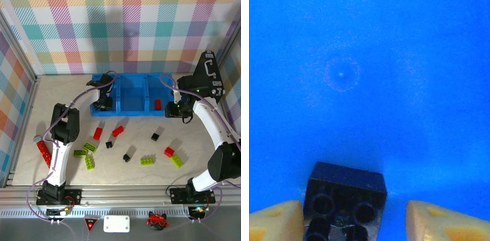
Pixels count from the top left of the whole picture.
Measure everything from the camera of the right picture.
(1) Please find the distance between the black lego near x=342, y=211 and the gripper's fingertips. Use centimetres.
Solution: ~0.5 cm
